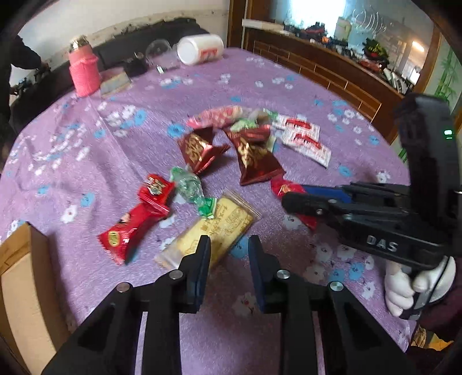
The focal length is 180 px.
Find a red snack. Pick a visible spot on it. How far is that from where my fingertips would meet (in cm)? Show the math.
Where the fingertips would meet: at (229, 240), depth: about 13.1 cm
Red snack: at (196, 147), depth: about 17.8 cm
Ahead = object depth - fingertip depth = 17.8 - 13.1 = 4.7 cm
Right of the fingertips: about -3.4 cm
Down from the fingertips: about -8.3 cm
Distance = sqrt(ahead^2 + right^2 + down^2) = sqrt(4.7^2 + (-3.4)^2 + (-8.3)^2) = 10.1 cm
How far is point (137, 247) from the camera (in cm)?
13.8
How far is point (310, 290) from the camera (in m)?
0.065
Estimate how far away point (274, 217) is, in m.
0.165
